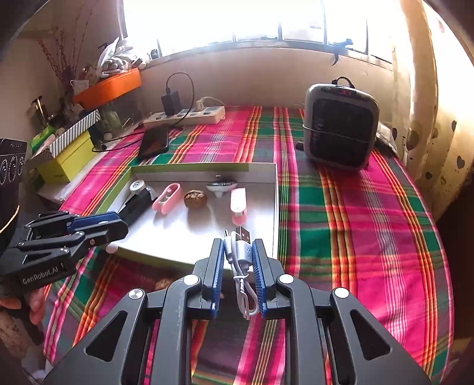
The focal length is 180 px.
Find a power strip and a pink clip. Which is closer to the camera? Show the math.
Power strip: at (211, 115), depth ≈ 42.5 cm
Pink clip: at (171, 195), depth ≈ 23.5 cm
Compare the depths: 23.5 < 42.5
Answer: pink clip
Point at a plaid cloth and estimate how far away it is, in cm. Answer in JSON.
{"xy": [361, 232], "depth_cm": 18.4}
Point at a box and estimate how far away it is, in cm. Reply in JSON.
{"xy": [175, 240], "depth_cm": 20.6}
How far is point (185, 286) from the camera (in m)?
0.073
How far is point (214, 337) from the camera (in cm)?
12.9
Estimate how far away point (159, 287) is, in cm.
16.6
